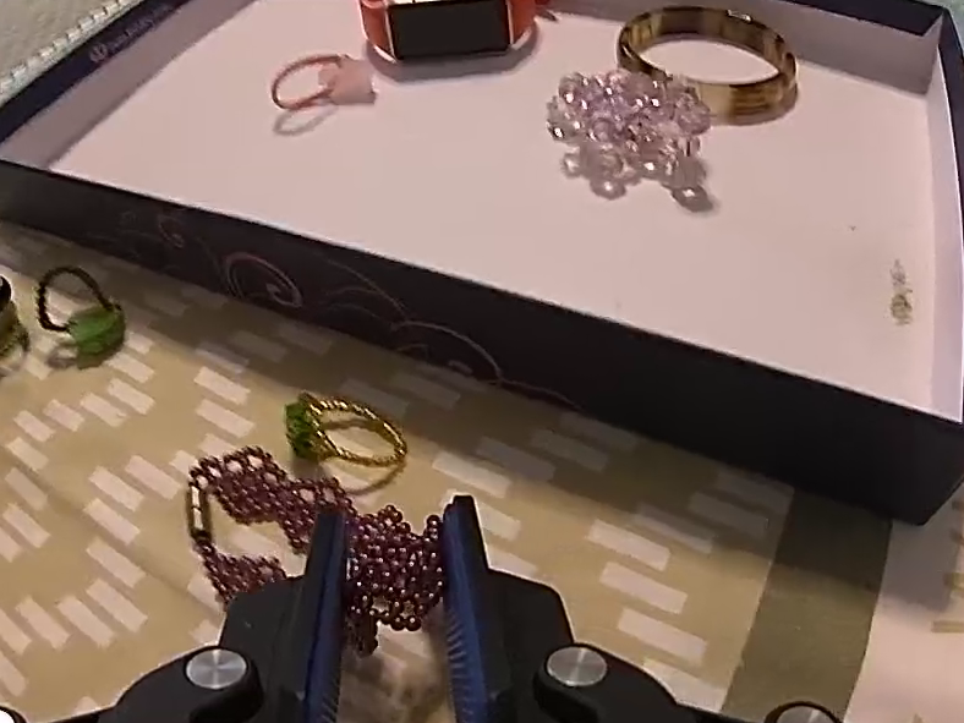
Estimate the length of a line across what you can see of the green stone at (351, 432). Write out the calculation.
Actual size ≈ 2.4 cm
Edges: (285, 426), (403, 437)
Size in pixels = √((403 - 285)² + (437 - 426)²) = 119 px
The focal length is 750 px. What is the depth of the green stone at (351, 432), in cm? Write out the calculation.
Distance from the camera = focal length · actual size / size in pixels = 750 · 2.4 / 119 = 15.1 cm
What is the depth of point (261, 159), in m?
0.229
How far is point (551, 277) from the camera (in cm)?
17.6
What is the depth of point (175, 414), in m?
0.170
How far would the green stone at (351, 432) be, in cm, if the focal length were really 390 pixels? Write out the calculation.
Distance from the camera = focal length · actual size / size in pixels = 390 · 2.4 / 119 = 7.9 cm
